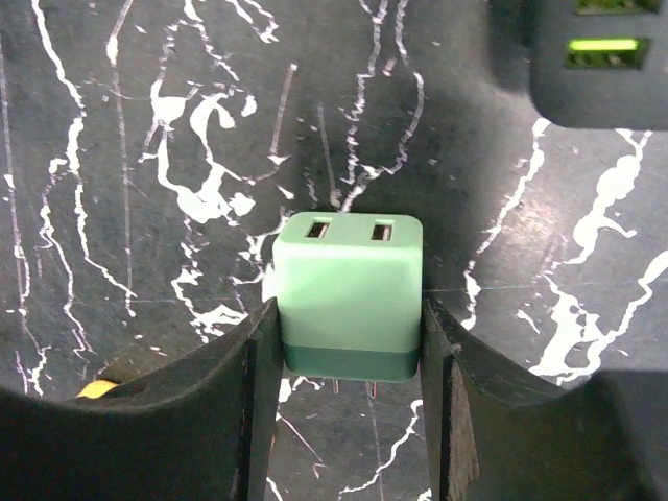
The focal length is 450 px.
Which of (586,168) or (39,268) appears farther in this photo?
(39,268)

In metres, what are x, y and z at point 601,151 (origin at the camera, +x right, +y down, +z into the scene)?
(0.072, -0.026, 0.114)

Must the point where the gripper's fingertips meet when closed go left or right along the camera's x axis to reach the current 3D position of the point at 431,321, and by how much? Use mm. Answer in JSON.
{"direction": "right", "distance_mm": 20}

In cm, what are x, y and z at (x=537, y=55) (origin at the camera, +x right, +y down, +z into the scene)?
(3.7, -3.6, 8.0)

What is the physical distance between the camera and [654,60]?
0.239 ft

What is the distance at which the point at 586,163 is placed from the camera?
0.117 m

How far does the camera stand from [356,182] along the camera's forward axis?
133 mm

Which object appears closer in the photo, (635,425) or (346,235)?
(635,425)

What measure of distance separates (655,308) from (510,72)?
0.089 metres

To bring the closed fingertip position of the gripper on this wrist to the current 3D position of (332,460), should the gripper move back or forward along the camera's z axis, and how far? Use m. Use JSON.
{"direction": "forward", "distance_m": 0.053}

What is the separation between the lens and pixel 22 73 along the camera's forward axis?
0.454 ft

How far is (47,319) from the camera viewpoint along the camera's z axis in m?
0.190

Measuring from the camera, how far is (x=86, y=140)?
145 millimetres

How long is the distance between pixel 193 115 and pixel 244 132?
0.050 feet

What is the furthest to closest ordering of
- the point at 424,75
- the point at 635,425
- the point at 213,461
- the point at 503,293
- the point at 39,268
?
the point at 39,268
the point at 503,293
the point at 424,75
the point at 213,461
the point at 635,425

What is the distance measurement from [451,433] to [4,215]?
16.5 cm

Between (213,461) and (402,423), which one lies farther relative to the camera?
(402,423)

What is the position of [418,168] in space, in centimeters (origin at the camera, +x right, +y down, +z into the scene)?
(2.4, -2.3, 12.7)

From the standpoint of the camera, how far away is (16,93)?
0.142m

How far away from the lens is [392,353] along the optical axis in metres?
0.130

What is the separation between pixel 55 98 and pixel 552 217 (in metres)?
0.149

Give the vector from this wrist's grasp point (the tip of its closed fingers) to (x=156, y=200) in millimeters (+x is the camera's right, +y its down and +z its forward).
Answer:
(-63, -35, 2)

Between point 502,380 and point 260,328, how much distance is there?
0.062 metres

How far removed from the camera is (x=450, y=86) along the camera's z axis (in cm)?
11.5

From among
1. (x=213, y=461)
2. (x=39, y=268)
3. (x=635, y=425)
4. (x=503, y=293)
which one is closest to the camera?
(x=635, y=425)

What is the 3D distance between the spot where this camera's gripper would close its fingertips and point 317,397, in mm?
54

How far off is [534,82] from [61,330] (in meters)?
0.194
